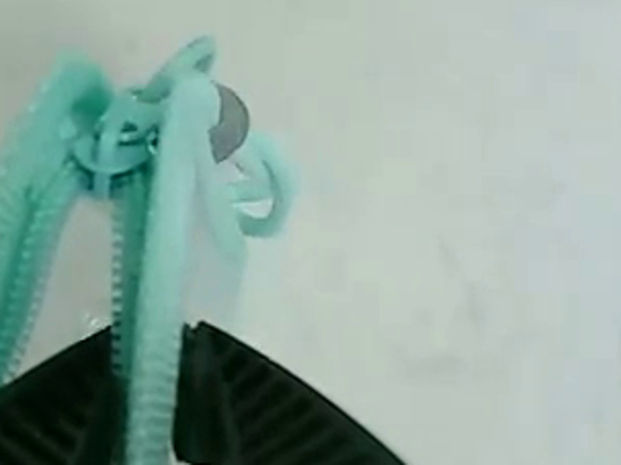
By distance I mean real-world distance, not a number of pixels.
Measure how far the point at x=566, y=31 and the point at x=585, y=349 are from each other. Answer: 11 cm
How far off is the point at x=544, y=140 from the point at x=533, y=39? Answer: 4 cm
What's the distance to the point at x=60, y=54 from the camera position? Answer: 32 cm
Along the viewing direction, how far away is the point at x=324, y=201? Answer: 32 cm
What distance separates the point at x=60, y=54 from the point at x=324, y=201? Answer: 11 cm
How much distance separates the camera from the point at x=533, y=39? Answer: 32 cm
